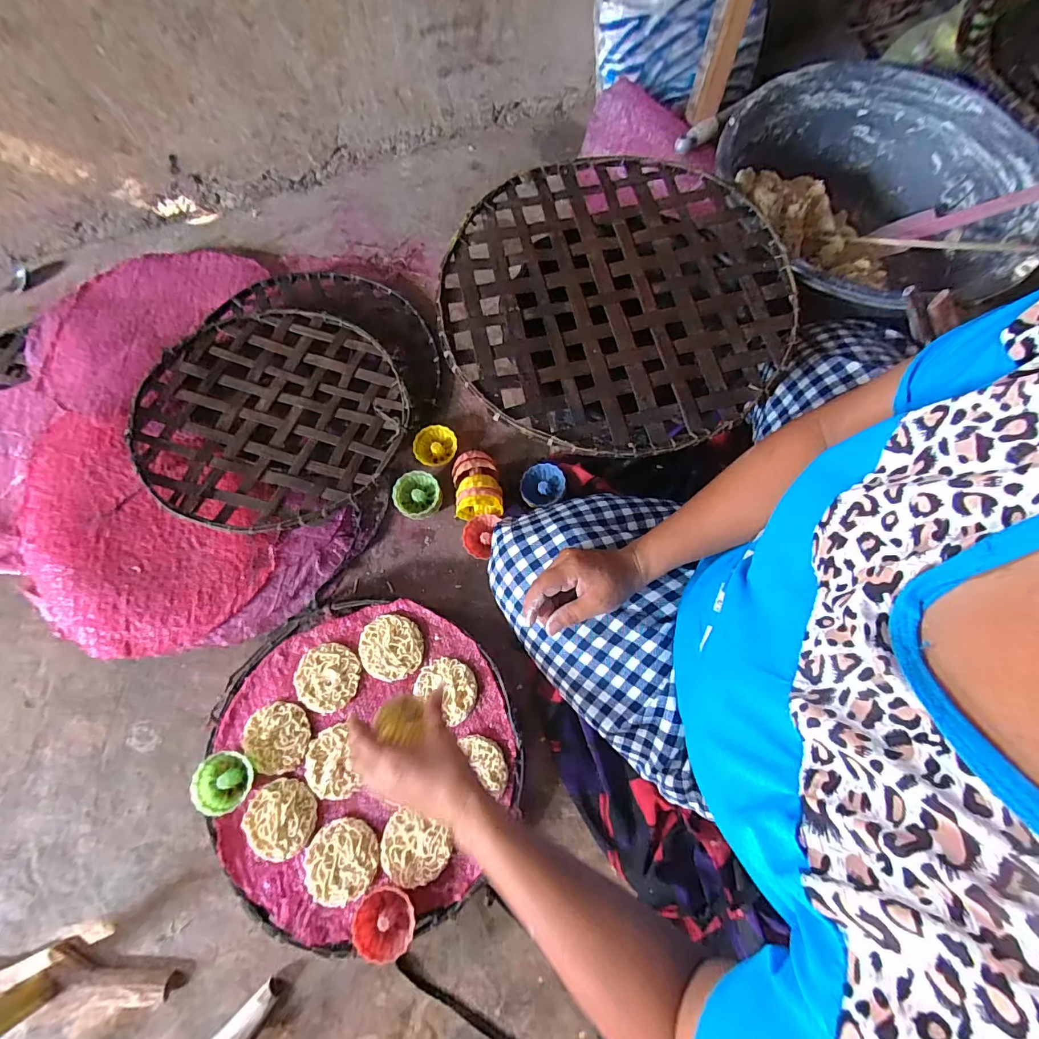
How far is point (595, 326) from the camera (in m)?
0.478
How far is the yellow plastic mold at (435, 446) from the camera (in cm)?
66.2
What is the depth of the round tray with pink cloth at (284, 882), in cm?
53.8
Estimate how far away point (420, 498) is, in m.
0.606
